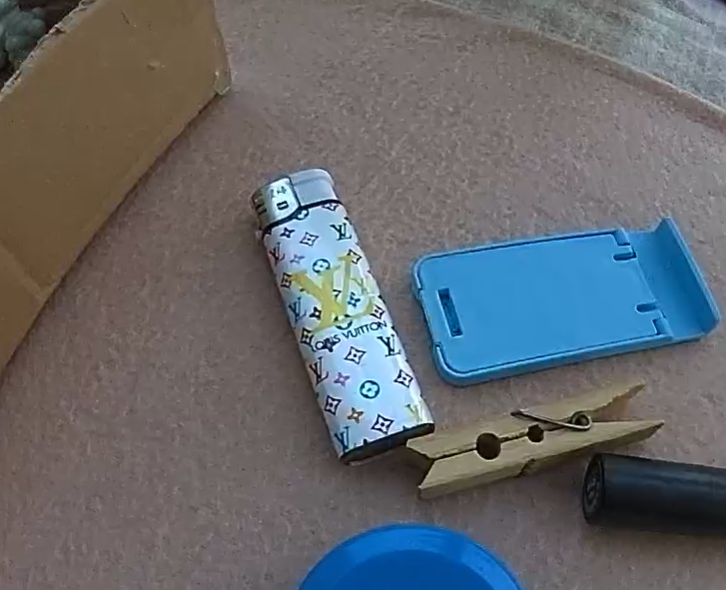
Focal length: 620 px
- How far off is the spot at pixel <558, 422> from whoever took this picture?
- Approximately 127 mm.
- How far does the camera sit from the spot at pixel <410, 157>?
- The camera is 185 mm from the spot at pixel <410, 157>.
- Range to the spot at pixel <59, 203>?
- Somewhere near 150 mm.
